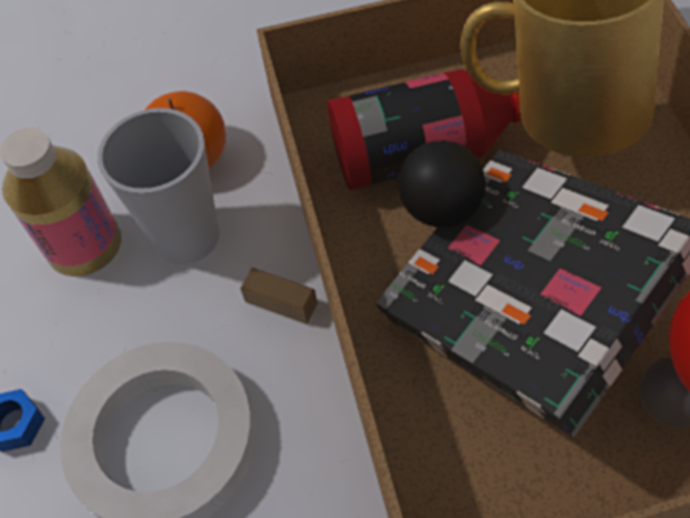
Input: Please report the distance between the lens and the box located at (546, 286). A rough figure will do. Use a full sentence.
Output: The depth at the box located at (546, 286) is 52 centimeters.
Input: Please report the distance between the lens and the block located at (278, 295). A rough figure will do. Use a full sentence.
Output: The depth at the block located at (278, 295) is 59 centimeters.
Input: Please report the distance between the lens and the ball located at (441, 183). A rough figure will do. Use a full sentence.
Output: The depth at the ball located at (441, 183) is 54 centimeters.
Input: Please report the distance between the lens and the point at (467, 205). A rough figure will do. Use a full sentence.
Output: The depth at the point at (467, 205) is 55 centimeters.
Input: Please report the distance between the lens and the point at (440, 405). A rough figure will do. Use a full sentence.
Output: The depth at the point at (440, 405) is 57 centimeters.
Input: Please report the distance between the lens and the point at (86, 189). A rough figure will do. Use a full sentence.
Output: The depth at the point at (86, 189) is 58 centimeters.
